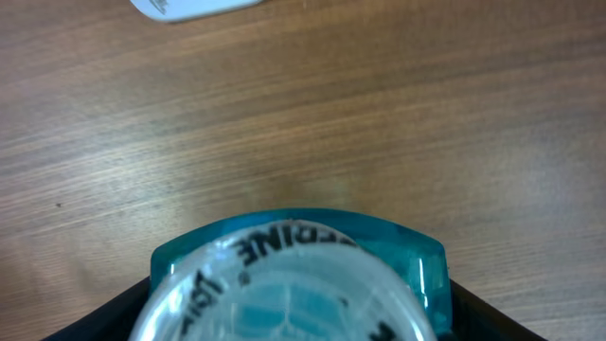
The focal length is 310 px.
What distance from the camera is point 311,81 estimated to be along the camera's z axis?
0.214 m

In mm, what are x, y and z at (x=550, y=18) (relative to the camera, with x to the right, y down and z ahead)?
(169, -102, 206)

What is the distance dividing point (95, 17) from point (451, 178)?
10.95 inches

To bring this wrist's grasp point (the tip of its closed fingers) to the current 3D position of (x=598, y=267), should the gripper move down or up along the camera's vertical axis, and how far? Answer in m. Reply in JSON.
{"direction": "down", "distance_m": 0.031}

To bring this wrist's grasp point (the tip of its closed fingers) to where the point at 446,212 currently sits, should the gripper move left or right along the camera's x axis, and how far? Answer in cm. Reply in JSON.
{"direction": "right", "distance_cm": 10.1}

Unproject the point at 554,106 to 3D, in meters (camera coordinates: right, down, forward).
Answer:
(0.173, -0.043, 0.206)

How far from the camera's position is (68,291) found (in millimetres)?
224

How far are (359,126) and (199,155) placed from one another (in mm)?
114

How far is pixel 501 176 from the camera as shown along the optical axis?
0.683ft

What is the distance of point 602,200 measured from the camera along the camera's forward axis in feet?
0.674

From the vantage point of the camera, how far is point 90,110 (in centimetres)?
22.1

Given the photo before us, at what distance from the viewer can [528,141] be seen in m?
0.207

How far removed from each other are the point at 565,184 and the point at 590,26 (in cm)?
10.6

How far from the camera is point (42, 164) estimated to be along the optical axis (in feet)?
0.734

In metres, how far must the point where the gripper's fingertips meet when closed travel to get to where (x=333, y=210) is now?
0.112

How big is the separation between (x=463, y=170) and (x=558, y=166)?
0.208 feet

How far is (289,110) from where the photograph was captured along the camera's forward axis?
214 mm

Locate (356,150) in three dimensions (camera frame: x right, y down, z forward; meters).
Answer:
(0.039, -0.014, 0.213)

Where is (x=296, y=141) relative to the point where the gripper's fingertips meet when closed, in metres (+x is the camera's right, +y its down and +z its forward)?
(-0.002, -0.055, 0.120)

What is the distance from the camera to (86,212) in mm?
222

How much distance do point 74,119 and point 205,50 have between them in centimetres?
10.9

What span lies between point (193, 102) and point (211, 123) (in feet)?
0.065
